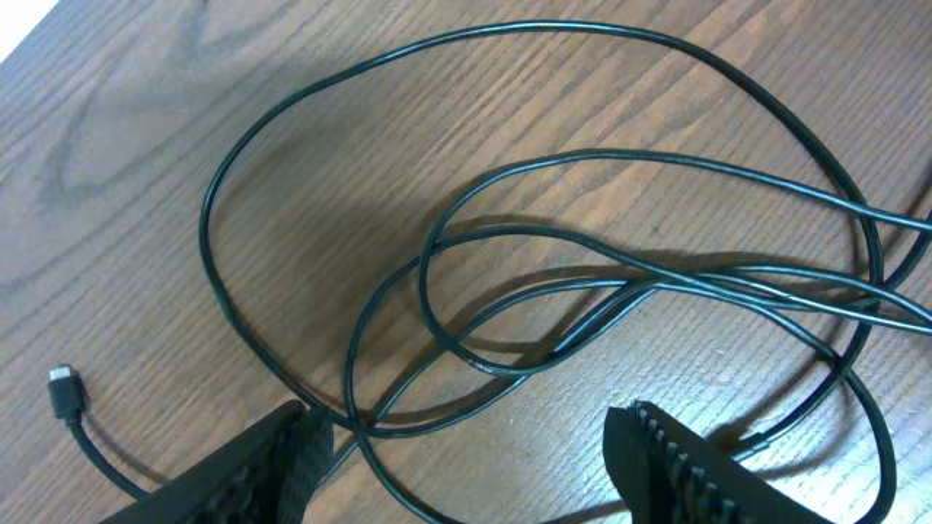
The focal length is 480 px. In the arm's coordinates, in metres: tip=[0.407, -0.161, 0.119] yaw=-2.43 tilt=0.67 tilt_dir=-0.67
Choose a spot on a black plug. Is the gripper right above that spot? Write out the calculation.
Black plug: pixel (66, 387)
Where the gripper would land: (508, 391)
Error right in the picture ≈ -0.229 m
Error up in the picture ≈ -0.002 m
Picture right, in the arm's axes = (cos(yaw), sin(yaw)) = (cos(-2.43), sin(-2.43)) = (-0.757, -0.653)
Picture up, in the arm's axes = (-sin(yaw), cos(yaw)) = (0.653, -0.757)
Move = error right × picture right + error up × picture up = -0.229 × (-0.757, -0.653) + (-0.002) × (0.653, -0.757) = (0.172, 0.151) m
Target = tip + move = (0.407, -0.161) + (0.172, 0.151) = (0.579, -0.010) m
Distance to move = √(0.172² + 0.151²) = 0.229 m
Lined up (within 0.02 m)? 0.229 ≥ 0.02, so no
